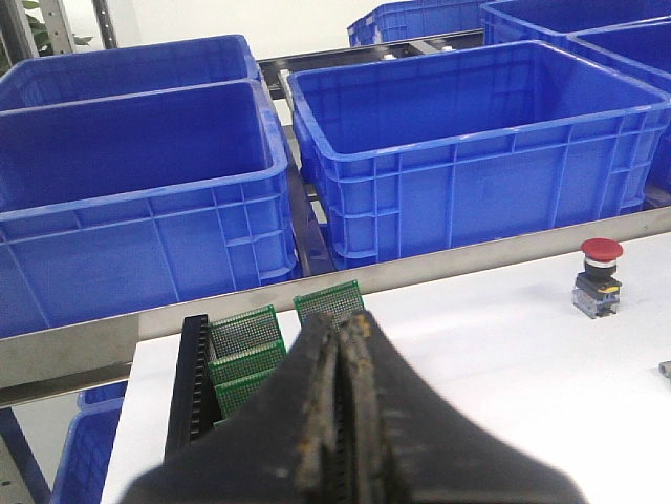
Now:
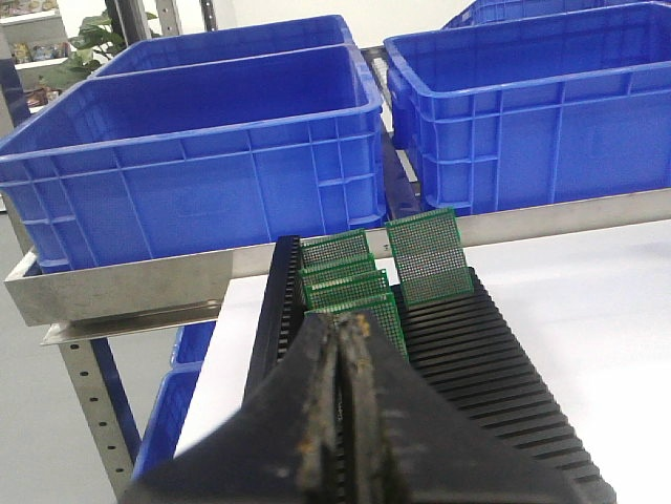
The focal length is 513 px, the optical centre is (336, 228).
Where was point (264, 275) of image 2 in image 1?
[174, 337]
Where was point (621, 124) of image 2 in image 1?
[507, 176]
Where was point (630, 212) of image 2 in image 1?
[518, 252]
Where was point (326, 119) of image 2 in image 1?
[231, 183]
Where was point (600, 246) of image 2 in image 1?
[492, 289]
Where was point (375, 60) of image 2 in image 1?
[282, 71]
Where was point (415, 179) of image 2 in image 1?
[324, 219]
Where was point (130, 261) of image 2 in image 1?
[25, 331]
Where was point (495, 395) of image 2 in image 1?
hidden
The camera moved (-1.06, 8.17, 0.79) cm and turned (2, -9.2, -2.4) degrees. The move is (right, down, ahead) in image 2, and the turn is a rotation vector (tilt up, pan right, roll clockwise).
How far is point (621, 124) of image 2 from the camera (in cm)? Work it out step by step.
Same point in image 1: (507, 176)
Lens distortion: small
Corrected for the turn = (507, 176) rotated by (-2, 9.2, 2.4) degrees = (606, 201)
Parallax in y = 201 - 124 = 77 px
Pixels from centre = 201 - 228 = -27 px
Depth = (focal length * move down - pixels from centre * move ahead) / parallax = (513 * 8.17 - (-27) * 0.79) / 77 = (4191.21 - (-21.33)) / 77 = 4212.54 / 77 = 54.7 cm
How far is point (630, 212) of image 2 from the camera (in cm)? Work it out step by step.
Same point in image 1: (518, 252)
Lens distortion: small
Corrected for the turn = (518, 252) rotated by (-2, 9.2, 2.4) degrees = (616, 283)
Parallax in y = 283 - 212 = 71 px
Pixels from centre = 283 - 228 = 55 px
Depth = (focal length * move down - pixels from centre * move ahead) / parallax = (513 * 8.17 - 55 * 0.79) / 71 = (4191.21 - 43.45) / 71 = 4147.76 / 71 = 58.4 cm
